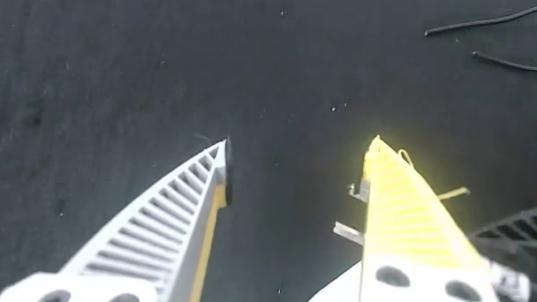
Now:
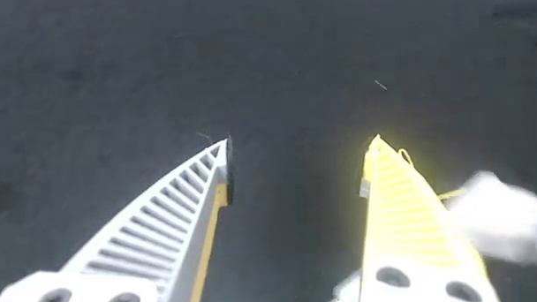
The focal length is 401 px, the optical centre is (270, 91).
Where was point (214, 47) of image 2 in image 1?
[174, 79]
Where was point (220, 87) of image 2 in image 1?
[181, 118]
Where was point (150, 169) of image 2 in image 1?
[114, 204]
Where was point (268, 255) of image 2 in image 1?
[233, 280]
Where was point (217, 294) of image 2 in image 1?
out of view
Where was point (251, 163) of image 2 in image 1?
hidden
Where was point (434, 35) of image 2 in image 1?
[385, 55]
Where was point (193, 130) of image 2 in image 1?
[156, 162]
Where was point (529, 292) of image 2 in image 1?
hidden
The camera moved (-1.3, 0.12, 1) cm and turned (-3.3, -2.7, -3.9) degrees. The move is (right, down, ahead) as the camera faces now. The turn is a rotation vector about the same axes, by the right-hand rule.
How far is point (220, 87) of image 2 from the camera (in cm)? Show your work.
In image 1: (181, 118)
Lens distortion: small
With the camera's turn undone = (181, 118) rotated by (3.3, 2.7, 3.9) degrees = (200, 89)
Disparity in x = 200 - 220 = -20 px
Pixels from centre = 200 - 270 = -70 px
Depth = (focal length * move right - pixels from centre * move ahead) / disparity = (401 * (-1.3) - (-70) * 1) / (-20) = (-521.3 - (-70)) / (-20) = -451.3 / (-20) = 22.6 cm
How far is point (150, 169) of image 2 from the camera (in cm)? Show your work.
In image 1: (114, 204)
Lens distortion: small
With the camera's turn undone = (114, 204) rotated by (3.3, 2.7, 3.9) degrees = (131, 168)
Disparity in x = 131 - 150 = -19 px
Pixels from centre = 131 - 270 = -139 px
Depth = (focal length * move right - pixels from centre * move ahead) / disparity = (401 * (-1.3) - (-139) * 1) / (-19) = (-521.3 - (-139)) / (-19) = -382.3 / (-19) = 20.1 cm
